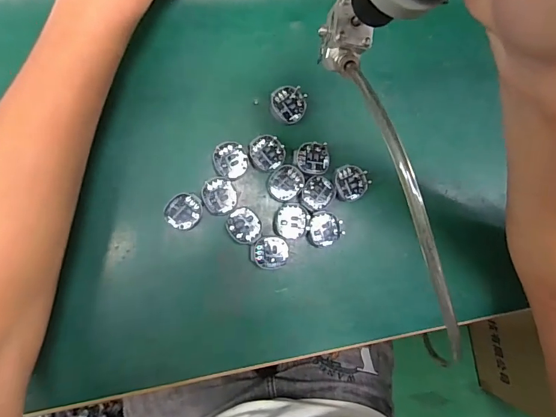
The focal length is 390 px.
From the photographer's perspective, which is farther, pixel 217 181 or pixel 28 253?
pixel 217 181

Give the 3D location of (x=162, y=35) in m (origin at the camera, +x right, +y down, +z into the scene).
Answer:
(-0.087, -0.131, 0.301)

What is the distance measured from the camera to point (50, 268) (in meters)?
0.234

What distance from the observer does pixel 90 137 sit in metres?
0.252

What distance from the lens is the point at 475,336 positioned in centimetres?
111.2

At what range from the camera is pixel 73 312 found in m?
0.287

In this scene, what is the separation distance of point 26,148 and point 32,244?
0.169 feet

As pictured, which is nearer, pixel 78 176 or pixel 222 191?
pixel 78 176

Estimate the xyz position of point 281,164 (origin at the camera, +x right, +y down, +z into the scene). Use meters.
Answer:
(0.003, -0.034, 0.304)

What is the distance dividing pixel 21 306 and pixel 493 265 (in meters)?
0.339

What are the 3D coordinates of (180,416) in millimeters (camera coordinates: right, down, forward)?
(-115, 249, 480)

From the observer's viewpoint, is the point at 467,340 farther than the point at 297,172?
Yes

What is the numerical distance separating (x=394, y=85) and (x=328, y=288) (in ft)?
0.584

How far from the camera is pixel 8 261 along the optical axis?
212 millimetres

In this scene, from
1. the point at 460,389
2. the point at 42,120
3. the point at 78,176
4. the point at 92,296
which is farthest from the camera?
the point at 460,389

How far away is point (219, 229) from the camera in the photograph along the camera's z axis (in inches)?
11.67

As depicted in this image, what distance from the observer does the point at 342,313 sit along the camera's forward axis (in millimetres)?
313

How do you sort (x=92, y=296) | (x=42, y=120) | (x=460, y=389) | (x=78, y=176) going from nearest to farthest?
1. (x=42, y=120)
2. (x=78, y=176)
3. (x=92, y=296)
4. (x=460, y=389)

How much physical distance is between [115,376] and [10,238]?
0.432 ft

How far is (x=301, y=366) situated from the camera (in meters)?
0.521

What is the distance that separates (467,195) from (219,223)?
21.0 cm

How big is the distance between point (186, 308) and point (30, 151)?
0.148 metres

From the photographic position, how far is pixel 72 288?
288 millimetres
